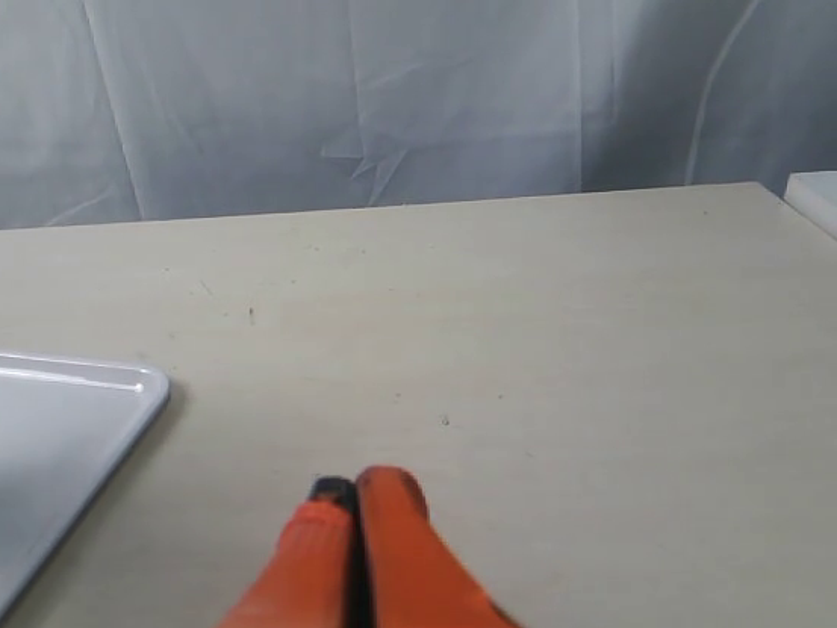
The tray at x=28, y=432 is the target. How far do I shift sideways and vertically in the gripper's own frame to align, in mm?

left by 176, down by 121

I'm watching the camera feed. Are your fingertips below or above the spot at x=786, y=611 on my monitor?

above

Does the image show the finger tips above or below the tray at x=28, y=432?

below

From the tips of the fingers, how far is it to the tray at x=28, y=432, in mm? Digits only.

343

